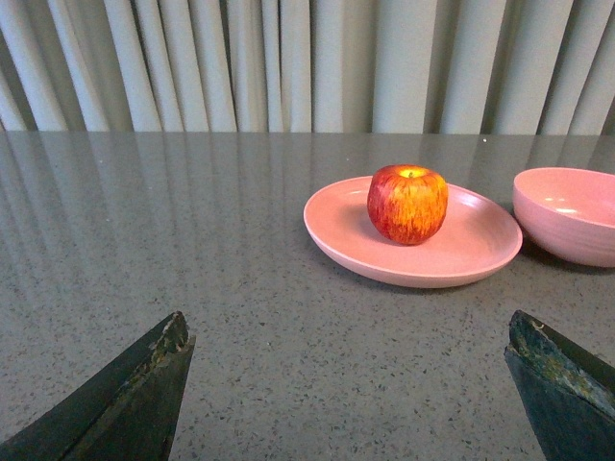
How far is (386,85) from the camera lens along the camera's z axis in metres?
0.68

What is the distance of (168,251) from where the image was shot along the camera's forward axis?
13.90 inches

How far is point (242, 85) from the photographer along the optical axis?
0.67 metres

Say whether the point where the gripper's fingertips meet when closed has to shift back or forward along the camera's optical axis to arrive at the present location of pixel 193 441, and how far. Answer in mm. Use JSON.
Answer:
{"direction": "forward", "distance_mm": 91}

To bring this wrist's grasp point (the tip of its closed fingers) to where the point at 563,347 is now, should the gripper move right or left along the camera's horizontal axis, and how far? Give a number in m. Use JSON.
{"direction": "right", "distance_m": 0.046}

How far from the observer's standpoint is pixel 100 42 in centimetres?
65.7

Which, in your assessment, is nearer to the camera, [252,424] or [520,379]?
[520,379]

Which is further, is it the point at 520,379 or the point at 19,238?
the point at 19,238

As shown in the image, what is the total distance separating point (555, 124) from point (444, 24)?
283mm

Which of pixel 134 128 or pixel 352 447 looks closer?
pixel 352 447

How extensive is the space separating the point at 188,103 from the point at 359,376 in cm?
61.4

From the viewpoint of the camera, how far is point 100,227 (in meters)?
0.40

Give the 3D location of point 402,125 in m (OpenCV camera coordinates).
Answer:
(0.176, -0.205, 0.710)

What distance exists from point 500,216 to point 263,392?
269mm

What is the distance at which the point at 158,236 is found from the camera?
1.236ft

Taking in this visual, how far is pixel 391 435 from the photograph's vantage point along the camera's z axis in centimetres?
19.5

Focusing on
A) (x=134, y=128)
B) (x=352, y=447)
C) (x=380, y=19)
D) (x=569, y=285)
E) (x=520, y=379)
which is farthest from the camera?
(x=134, y=128)

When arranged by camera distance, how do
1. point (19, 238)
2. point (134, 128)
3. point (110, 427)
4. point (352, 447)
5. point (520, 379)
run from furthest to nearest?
point (134, 128) → point (19, 238) → point (352, 447) → point (520, 379) → point (110, 427)

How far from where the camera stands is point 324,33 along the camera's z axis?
2.041 feet

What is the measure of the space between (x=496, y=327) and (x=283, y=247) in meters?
0.19

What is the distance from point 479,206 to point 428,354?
0.656ft

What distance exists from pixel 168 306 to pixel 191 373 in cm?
7.0

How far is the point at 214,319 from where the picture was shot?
27.2 cm

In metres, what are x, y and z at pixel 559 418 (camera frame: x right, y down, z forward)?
(0.053, 0.039, 0.080)

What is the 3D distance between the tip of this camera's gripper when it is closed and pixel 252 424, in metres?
0.13

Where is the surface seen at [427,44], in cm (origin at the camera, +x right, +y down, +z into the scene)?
(20.1, -32.1, 63.9)

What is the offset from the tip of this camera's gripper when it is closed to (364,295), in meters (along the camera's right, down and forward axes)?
(0.035, 0.024, 0.194)
